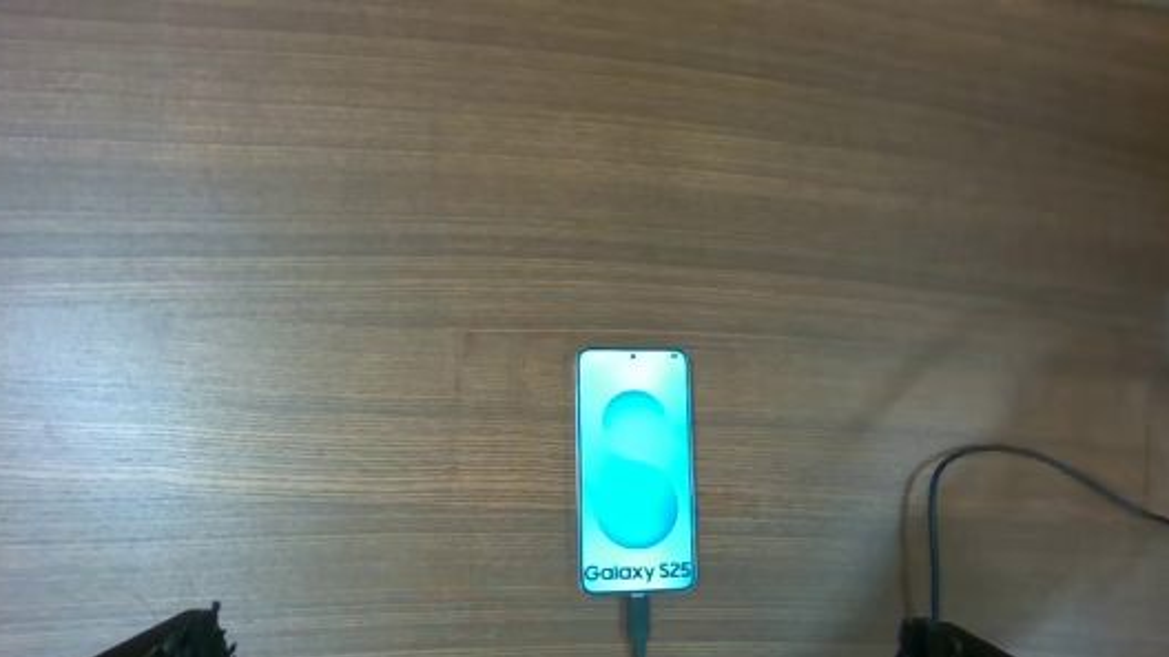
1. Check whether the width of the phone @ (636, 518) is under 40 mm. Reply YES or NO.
NO
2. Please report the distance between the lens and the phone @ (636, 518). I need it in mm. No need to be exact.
427
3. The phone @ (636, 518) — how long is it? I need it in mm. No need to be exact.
144
